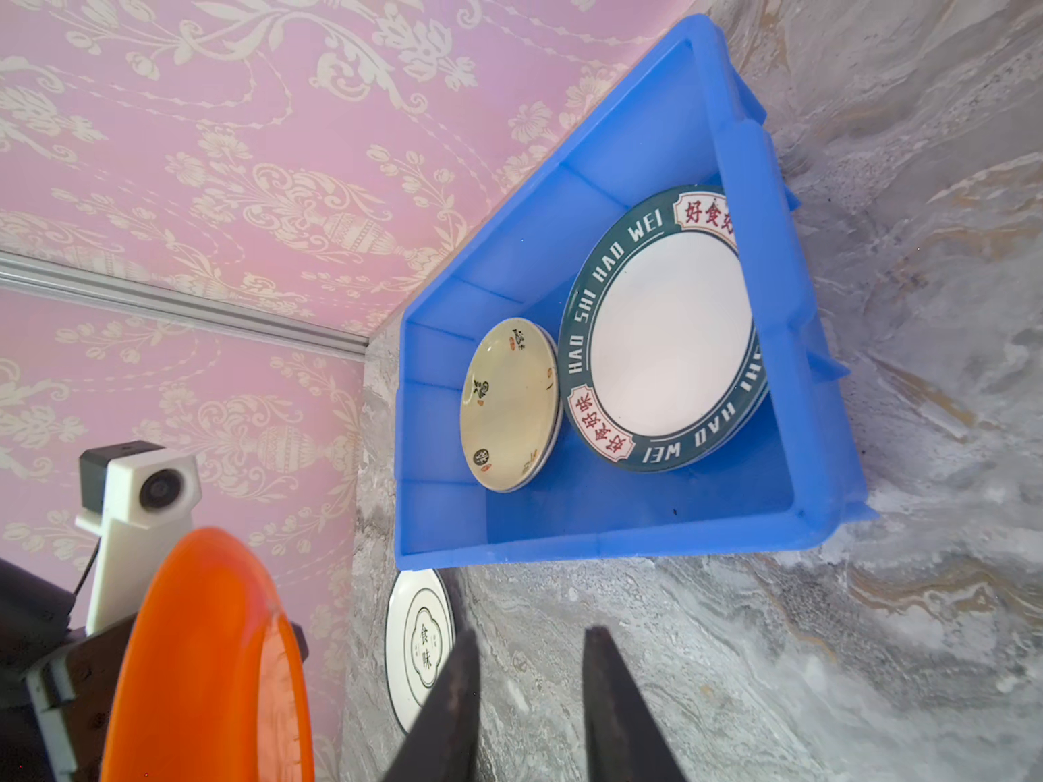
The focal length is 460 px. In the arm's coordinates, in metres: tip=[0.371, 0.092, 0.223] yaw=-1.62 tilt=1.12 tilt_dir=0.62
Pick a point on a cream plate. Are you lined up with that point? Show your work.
Cream plate: pixel (509, 420)
Where the gripper would land if lowered straight down: (867, 594)
Offset right in the picture: about -0.260 m
Offset up in the picture: about 0.133 m
Picture right, in the arm's axes = (cos(yaw), sin(yaw)) = (cos(-1.62), sin(-1.62)) = (-0.049, -0.999)
Picture up, in the arm's axes = (-sin(yaw), cos(yaw)) = (0.999, -0.049)
Move = offset right * picture right + offset up * picture up = -0.260 * (-0.049, -0.999) + 0.133 * (0.999, -0.049) = (0.146, 0.253) m
Goal = tip + move = (0.371, 0.092) + (0.146, 0.253) = (0.517, 0.345) m
Length of the move = sqrt(0.146^2 + 0.253^2) = 0.292 m
Lined up (within 0.02 m)? 0.292 >= 0.02, so no
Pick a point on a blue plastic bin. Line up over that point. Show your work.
Blue plastic bin: pixel (752, 479)
Where the gripper would land if lowered straight down: (867, 594)
Offset right in the picture: about -0.043 m
Offset up in the picture: about 0.056 m
Picture right, in the arm's axes = (cos(yaw), sin(yaw)) = (cos(-1.62), sin(-1.62)) = (-0.049, -0.999)
Picture up, in the arm's axes = (-sin(yaw), cos(yaw)) = (0.999, -0.049)
Move = offset right * picture right + offset up * picture up = -0.043 * (-0.049, -0.999) + 0.056 * (0.999, -0.049) = (0.058, 0.040) m
Goal = tip + move = (0.371, 0.092) + (0.058, 0.040) = (0.429, 0.132) m
Length of the move = sqrt(0.058^2 + 0.040^2) = 0.070 m
Lined up before moving (within 0.02 m)? 0.070 >= 0.02, so no
